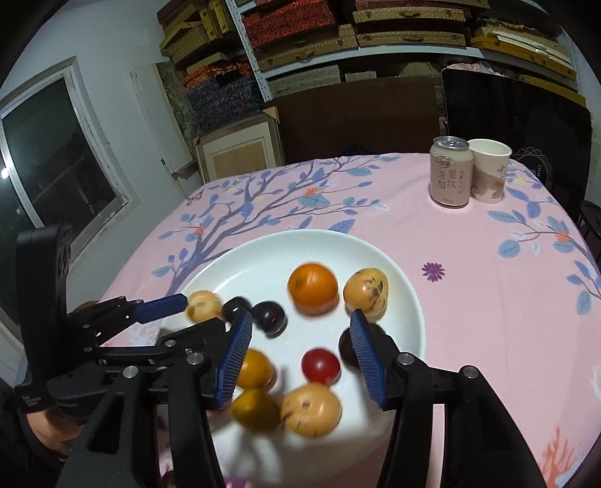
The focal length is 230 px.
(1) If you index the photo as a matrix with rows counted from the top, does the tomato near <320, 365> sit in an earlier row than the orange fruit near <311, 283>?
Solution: no
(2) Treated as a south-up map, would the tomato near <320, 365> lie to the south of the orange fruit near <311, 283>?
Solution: no
